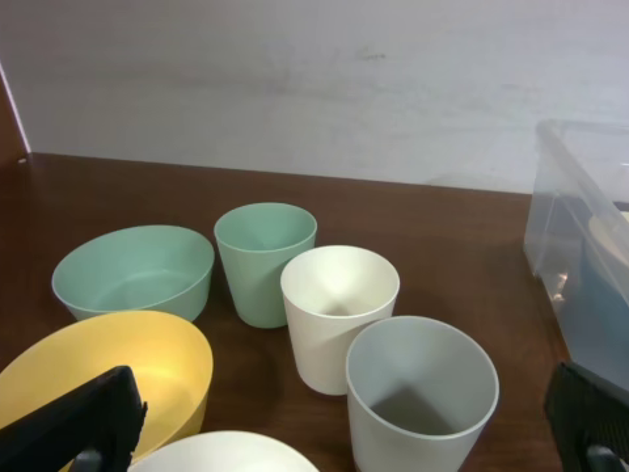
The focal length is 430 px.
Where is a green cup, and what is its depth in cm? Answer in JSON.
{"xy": [264, 231], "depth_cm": 37.2}
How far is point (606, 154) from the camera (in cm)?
43.2
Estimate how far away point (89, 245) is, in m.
0.360
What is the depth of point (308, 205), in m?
0.547
